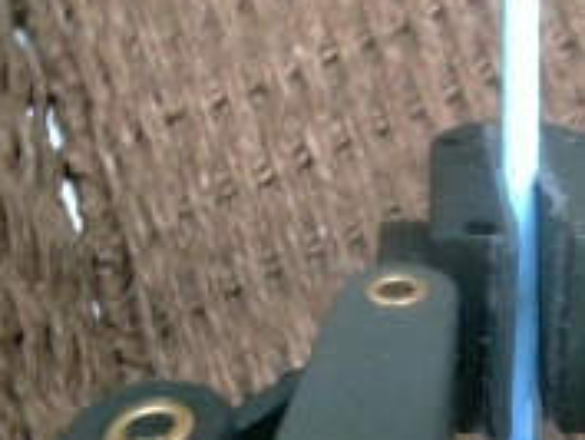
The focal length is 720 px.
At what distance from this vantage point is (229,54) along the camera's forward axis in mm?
209

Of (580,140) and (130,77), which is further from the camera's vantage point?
(130,77)

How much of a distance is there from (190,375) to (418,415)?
0.430 ft

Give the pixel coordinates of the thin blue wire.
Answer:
(517,34)

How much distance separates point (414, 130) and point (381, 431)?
142 mm

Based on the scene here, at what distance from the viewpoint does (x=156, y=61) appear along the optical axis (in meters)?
0.213

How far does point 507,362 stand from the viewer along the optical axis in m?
0.086

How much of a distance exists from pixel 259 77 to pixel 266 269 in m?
0.054

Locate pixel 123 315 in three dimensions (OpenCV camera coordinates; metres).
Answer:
(-0.040, 0.024, 0.191)

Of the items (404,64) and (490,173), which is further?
(404,64)

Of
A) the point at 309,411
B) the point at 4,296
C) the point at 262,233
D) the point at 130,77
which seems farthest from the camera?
the point at 130,77

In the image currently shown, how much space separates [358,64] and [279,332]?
2.99 inches

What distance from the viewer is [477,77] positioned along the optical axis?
0.630ft

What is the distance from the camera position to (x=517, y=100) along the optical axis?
0.101 meters

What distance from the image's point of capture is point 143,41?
0.706 feet

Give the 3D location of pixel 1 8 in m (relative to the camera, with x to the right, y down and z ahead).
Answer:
(-0.074, -0.055, 0.211)

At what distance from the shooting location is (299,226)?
190 mm

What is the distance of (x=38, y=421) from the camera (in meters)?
0.135
